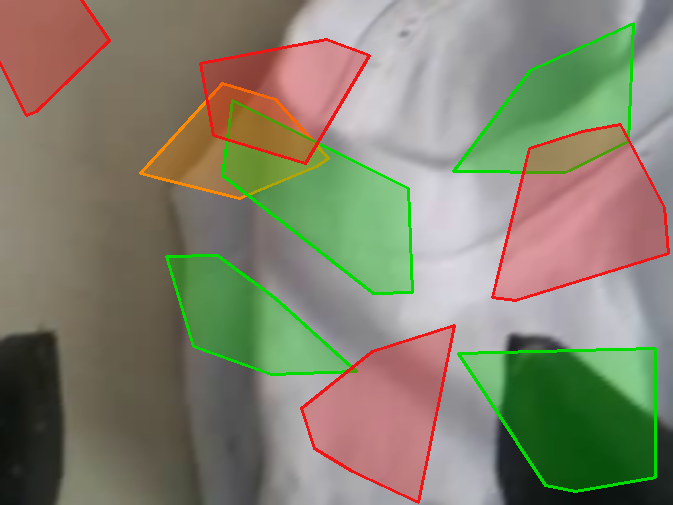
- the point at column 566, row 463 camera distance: 10.1 cm
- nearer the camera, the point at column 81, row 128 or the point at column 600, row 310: The point at column 81, row 128
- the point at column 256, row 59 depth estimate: 17.6 cm
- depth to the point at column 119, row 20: 16.3 cm
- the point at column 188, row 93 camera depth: 17.1 cm
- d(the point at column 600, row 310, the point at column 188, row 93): 9.9 cm
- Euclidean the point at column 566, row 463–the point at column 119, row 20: 11.1 cm
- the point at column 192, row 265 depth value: 16.7 cm
